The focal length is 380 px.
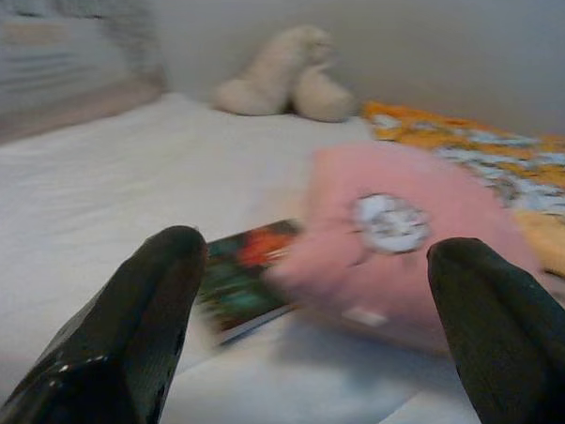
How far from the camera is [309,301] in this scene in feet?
1.112

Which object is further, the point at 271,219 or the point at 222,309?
the point at 271,219

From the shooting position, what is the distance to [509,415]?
68mm

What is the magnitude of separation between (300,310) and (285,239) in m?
0.139

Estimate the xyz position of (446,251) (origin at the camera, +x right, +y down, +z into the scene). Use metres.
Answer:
(0.041, 0.010, 0.096)

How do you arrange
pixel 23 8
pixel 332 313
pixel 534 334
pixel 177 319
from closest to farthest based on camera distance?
pixel 534 334, pixel 177 319, pixel 332 313, pixel 23 8

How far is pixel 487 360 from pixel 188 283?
0.067 meters

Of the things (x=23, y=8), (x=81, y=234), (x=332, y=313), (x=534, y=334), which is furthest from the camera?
(x=23, y=8)

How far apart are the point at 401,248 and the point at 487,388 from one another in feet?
0.908

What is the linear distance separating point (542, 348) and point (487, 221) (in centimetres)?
37.9

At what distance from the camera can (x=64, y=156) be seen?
0.792 meters

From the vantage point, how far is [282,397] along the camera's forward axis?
0.350m

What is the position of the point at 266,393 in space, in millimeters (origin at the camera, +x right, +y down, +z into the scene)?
(-15, 168, 351)

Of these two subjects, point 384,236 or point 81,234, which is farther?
point 81,234

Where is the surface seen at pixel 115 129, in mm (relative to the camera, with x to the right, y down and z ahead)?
(-414, -203, 952)

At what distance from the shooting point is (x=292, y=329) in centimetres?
40.3

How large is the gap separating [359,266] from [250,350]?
143 mm

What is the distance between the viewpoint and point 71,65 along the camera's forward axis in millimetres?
996

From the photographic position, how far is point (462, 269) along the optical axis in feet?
0.281

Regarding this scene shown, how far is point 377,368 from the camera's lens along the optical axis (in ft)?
1.221

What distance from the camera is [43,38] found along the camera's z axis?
35.81 inches

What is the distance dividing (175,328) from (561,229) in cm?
61.5

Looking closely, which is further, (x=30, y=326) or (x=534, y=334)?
(x=30, y=326)
